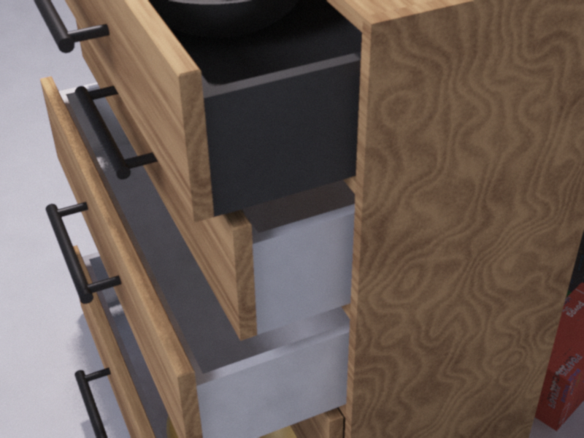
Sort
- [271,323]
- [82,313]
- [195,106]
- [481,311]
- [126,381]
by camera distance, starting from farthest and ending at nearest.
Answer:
1. [82,313]
2. [126,381]
3. [481,311]
4. [271,323]
5. [195,106]

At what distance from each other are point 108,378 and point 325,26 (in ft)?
1.621

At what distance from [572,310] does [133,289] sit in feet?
1.709

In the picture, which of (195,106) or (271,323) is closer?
(195,106)

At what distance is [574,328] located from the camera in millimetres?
931

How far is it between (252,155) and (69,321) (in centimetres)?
63.8

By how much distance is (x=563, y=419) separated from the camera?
923mm

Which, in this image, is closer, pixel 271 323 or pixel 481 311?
pixel 271 323

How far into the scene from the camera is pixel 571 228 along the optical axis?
2.084 ft

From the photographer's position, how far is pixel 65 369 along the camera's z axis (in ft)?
3.278

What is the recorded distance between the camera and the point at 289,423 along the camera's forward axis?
65.5 centimetres

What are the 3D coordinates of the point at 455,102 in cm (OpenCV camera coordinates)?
(9.5, -6.8, 51.0)

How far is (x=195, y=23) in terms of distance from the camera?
0.623 m

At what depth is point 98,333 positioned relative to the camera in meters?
0.917

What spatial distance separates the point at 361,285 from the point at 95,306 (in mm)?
437

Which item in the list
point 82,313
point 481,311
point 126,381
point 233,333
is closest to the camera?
point 481,311

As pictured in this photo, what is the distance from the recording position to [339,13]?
692mm

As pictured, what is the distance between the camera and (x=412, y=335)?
2.063ft

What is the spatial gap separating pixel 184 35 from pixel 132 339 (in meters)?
0.458

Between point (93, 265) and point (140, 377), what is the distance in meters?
0.144

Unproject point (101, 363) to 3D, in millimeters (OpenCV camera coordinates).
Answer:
(-218, 166, 1004)

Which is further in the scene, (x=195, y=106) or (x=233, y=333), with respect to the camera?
(x=233, y=333)

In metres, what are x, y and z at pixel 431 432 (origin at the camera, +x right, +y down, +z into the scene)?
(0.114, 0.176, 0.721)
